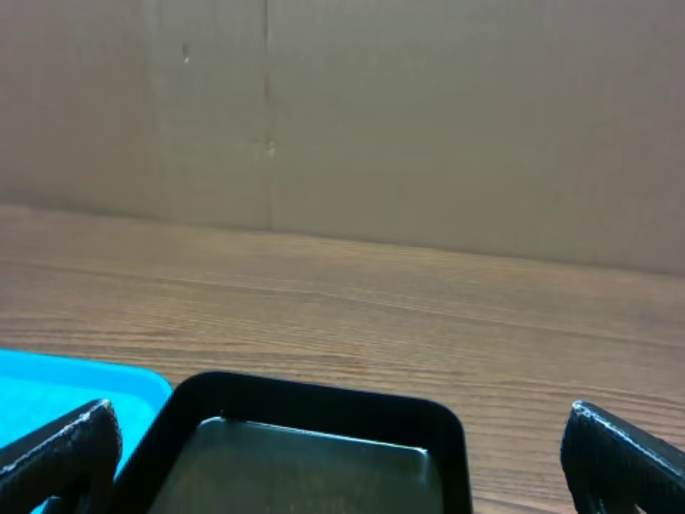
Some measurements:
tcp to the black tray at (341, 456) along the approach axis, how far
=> 15.2 cm
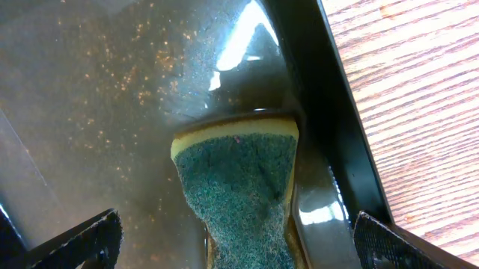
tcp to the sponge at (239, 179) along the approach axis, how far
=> 0.7 cm
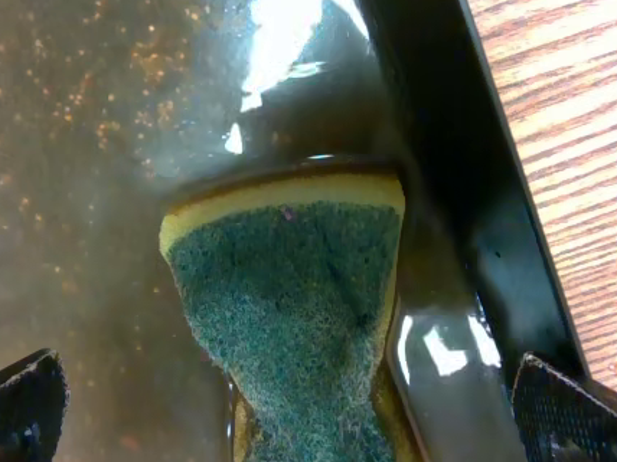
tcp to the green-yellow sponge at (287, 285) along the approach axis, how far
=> 0.7 cm
